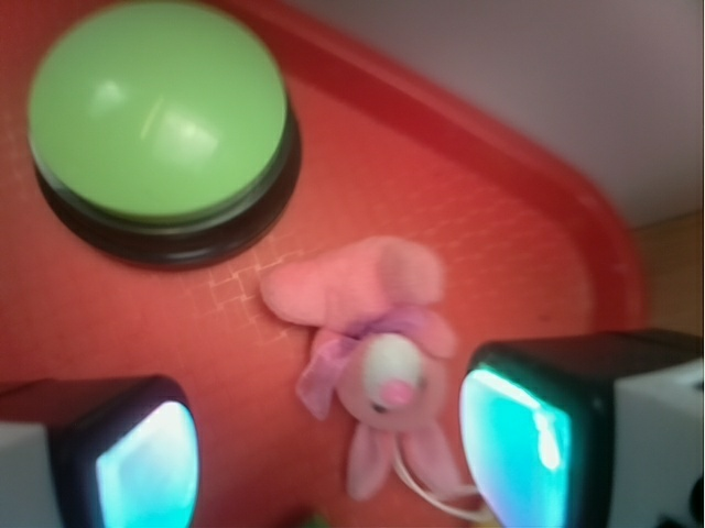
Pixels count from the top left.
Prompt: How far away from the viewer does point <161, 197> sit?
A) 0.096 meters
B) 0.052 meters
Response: A

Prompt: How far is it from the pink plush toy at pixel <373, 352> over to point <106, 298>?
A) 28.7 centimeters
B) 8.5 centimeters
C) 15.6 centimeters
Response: B

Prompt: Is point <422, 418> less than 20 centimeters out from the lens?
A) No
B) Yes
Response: B

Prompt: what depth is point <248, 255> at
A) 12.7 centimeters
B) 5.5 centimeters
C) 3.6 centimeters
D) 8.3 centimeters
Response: A

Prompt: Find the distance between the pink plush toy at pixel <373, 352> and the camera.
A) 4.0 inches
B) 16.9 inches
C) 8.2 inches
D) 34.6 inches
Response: A

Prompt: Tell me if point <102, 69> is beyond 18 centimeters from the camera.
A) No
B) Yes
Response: A

